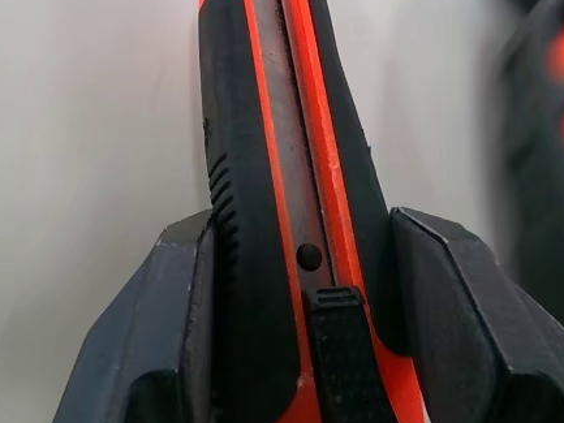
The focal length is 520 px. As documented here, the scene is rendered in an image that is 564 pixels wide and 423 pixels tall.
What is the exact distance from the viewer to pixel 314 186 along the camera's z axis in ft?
0.324

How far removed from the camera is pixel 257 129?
3.73 inches

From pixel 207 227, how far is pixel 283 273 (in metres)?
0.015

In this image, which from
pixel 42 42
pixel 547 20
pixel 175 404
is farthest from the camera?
pixel 547 20

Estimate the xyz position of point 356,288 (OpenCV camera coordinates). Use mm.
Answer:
(12, 13, 86)

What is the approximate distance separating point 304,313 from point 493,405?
32 mm

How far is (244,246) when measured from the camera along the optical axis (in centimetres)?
8.4

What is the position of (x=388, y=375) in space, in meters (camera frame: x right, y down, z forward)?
(0.017, 0.026, 0.082)

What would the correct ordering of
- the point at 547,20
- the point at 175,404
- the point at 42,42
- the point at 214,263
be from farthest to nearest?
the point at 547,20 > the point at 42,42 > the point at 214,263 > the point at 175,404

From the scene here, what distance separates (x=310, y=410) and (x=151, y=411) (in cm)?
2.7

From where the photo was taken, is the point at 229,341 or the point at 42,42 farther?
the point at 42,42

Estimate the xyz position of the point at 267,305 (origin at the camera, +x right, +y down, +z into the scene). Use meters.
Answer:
(-0.002, 0.015, 0.081)

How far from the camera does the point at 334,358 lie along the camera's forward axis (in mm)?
79

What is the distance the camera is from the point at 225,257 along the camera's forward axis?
85 mm

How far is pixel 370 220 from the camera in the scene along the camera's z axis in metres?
0.093

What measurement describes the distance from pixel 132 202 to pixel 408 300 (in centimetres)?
5.9

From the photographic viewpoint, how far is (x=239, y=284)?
8.2cm

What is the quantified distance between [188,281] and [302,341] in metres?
0.023

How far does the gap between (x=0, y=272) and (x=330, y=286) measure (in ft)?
0.194

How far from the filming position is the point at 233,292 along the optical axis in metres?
0.082

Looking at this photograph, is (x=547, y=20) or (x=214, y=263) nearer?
(x=214, y=263)

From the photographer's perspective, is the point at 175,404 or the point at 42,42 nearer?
the point at 175,404

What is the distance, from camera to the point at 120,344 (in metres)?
0.061
